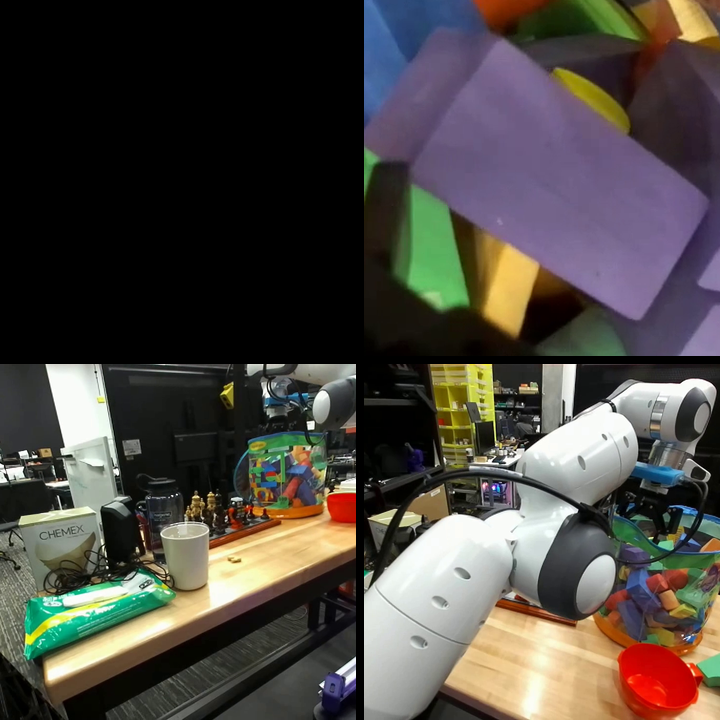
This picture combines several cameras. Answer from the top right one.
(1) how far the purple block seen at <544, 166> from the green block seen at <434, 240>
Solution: 41 mm.
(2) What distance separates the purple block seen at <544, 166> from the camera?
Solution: 178 mm.
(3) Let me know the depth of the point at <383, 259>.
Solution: 122 mm.
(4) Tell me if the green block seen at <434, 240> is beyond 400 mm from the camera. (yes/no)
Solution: No.
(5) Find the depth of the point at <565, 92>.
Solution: 175 mm.
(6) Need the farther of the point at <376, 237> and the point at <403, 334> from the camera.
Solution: The point at <376, 237>.
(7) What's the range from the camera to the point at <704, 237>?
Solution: 200 mm.
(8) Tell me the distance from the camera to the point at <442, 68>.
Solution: 178 mm.
